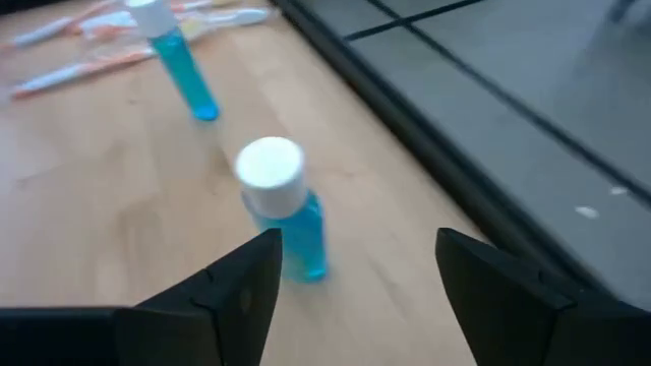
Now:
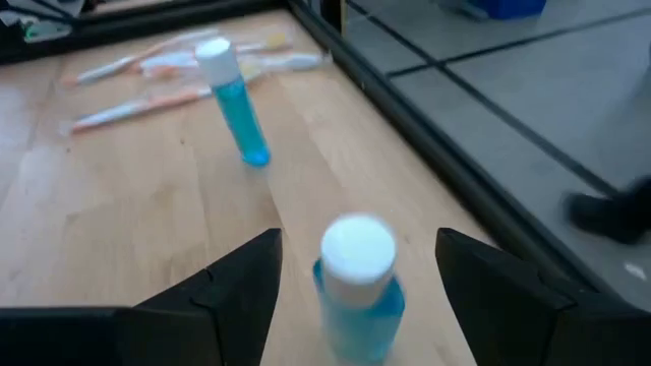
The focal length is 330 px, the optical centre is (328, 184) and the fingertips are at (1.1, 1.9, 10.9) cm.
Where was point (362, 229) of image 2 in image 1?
[273, 147]
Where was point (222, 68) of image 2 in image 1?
[156, 18]
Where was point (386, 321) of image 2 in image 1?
[310, 231]
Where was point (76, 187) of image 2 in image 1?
[24, 152]
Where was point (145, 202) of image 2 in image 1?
[97, 162]
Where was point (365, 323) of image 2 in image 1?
[291, 234]
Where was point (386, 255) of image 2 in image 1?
[292, 165]
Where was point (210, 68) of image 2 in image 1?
[144, 19]
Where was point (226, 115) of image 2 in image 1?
[172, 72]
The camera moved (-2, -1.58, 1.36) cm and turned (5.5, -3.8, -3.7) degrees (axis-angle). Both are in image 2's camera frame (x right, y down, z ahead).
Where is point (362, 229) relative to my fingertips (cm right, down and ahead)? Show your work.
Same point in image 1: (273, 147)
Lens distortion: small
With the camera's turn undone = (273, 147) rotated by (-5.5, 3.8, 3.7) degrees = (297, 176)
Shift in x = 297 - 362 = -65 px
Pixels from centre = 297 - 328 = -31 px
Depth = (focal length × move right - pixels from centre × move ahead) / shift = (330 × (-2) - (-31) × 1.36) / (-65) = (-660 - (-42.16)) / (-65) = -617.84 / (-65) = 9.5 cm
Right of the camera = (x - centre x) × depth / focal length = (362 - 328) × 9.5 / 330 = 1.0 cm
Down from the camera = (y - centre y) × depth / focal length = (229 - 184) × 9.5 / 330 = 1.3 cm
From the fingertips = (right, down, depth) - fingertips = (1.0, 1.3, 9.5) - (1.1, 1.9, 10.9) = (-0.1, -0.6, -1.4) cm
Between the fingers? maybe
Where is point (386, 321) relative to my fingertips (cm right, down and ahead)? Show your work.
Same point in image 1: (310, 231)
Lens distortion: small
With the camera's turn undone = (310, 231) rotated by (-5.5, 3.8, 3.7) degrees = (328, 263)
Shift in x = 328 - 386 = -58 px
Pixels from centre = 328 - 328 = 0 px
Depth = (focal length × move right - pixels from centre × move ahead) / shift = (330 × (-2) - 0 × 1.36) / (-58) = (-660 - 0) / (-58) = -660 / (-58) = 11.4 cm
Right of the camera = (x - centre x) × depth / focal length = (386 - 328) × 11.4 / 330 = 2.0 cm
Down from the camera = (y - centre y) × depth / focal length = (321 - 184) × 11.4 / 330 = 4.7 cm
From the fingertips = (right, down, depth) - fingertips = (2.0, 4.7, 11.4) - (1.1, 1.9, 10.9) = (0.9, 2.8, 0.5) cm
Between the fingers? no
